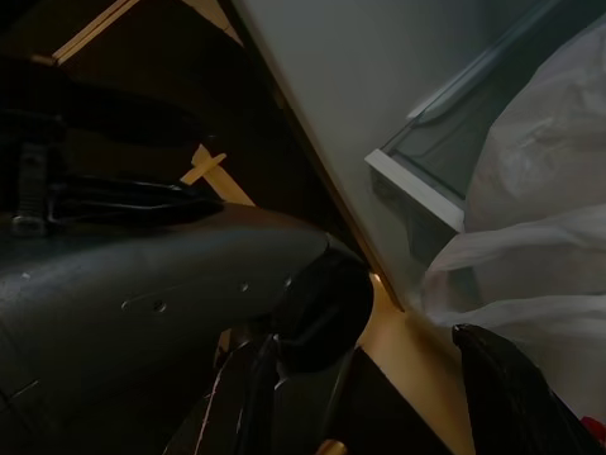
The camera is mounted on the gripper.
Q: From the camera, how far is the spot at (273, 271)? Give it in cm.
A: approx. 26.9 centimeters
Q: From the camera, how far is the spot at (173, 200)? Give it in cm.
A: approx. 23.3 centimeters
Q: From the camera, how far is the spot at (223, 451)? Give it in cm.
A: approx. 7.4 centimeters
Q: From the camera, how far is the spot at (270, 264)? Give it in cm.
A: approx. 26.6 centimeters
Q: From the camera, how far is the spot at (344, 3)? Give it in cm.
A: approx. 27.7 centimeters
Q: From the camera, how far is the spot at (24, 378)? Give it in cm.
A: approx. 17.5 centimeters
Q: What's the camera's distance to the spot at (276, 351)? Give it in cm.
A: approx. 10.8 centimeters
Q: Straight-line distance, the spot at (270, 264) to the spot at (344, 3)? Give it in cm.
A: approx. 14.6 centimeters
